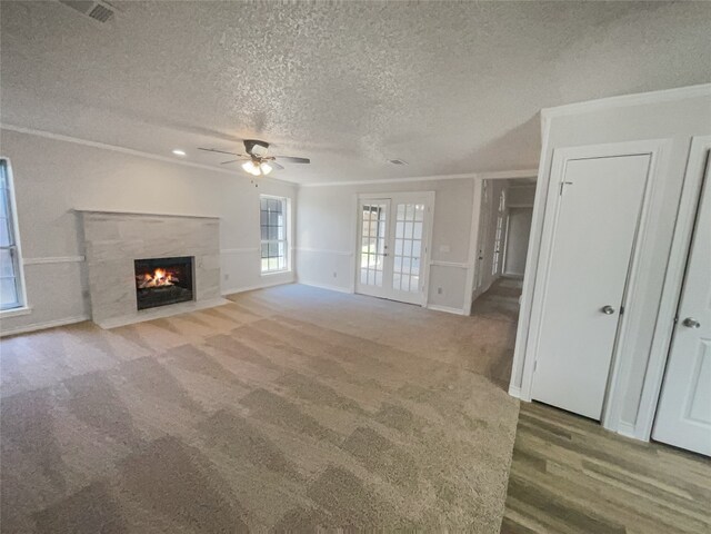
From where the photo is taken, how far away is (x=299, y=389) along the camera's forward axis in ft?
8.30

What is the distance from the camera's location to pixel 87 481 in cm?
159

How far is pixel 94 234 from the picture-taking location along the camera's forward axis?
384 cm

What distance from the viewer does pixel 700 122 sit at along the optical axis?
1845mm

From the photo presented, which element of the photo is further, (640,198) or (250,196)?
(250,196)

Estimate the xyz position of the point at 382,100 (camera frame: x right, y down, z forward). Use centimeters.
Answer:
(21, -130, 217)

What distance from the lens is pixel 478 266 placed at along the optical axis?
5766mm

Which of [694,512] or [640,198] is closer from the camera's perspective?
[694,512]

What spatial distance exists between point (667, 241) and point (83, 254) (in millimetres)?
6323

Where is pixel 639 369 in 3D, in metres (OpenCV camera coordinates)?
(2.17, 0.79, 2.12)

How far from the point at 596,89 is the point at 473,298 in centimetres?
450

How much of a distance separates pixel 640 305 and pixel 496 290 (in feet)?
16.8

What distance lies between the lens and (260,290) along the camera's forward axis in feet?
20.0

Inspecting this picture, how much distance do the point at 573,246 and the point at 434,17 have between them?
199 cm

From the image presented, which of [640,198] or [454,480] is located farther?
[640,198]

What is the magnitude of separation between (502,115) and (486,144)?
830 mm

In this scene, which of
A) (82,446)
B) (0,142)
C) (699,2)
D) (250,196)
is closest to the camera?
(699,2)

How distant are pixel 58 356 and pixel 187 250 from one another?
2.25 m

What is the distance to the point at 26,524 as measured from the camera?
4.44 feet

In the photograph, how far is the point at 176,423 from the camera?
2.07m

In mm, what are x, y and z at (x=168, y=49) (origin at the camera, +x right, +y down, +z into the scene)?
(-1130, -1311, 1671)

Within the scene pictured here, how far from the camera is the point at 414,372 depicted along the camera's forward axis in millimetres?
2955

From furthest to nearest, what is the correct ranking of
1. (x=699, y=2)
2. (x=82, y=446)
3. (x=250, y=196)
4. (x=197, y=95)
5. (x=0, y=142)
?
(x=250, y=196) > (x=0, y=142) > (x=197, y=95) > (x=82, y=446) > (x=699, y=2)
